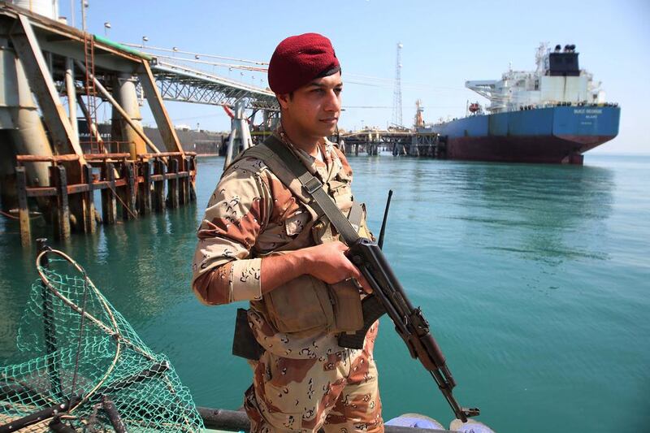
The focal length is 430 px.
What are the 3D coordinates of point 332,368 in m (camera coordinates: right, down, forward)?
(0.03, 0.58, 1.66)

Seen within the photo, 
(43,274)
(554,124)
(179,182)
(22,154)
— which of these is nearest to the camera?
(43,274)

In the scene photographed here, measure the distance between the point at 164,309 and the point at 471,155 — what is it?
52.4 meters

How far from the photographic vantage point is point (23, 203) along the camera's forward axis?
9930mm

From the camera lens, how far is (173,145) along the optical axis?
57.3 feet

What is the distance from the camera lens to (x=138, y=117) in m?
18.1

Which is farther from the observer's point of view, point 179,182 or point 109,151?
point 109,151

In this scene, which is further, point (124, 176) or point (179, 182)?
point (179, 182)

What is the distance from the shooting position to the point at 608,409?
4.36 m

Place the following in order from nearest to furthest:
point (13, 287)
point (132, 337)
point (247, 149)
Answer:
point (247, 149) < point (132, 337) < point (13, 287)

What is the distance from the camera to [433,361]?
1.74 metres

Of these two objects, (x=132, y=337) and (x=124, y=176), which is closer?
(x=132, y=337)

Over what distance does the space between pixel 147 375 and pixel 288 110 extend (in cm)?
193

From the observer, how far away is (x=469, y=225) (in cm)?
1358

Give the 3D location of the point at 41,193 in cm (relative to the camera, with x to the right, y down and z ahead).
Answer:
(-678, -54, 1038)

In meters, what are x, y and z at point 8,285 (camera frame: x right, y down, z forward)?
(-5.69, 1.24, 7.82)

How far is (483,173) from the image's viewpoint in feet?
112

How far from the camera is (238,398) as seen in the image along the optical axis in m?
4.50

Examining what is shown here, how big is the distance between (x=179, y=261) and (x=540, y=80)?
47.2 meters

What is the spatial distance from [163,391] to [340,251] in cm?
193

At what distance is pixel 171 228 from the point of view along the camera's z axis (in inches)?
517

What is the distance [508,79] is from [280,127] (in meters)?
55.4

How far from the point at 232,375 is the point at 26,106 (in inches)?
431
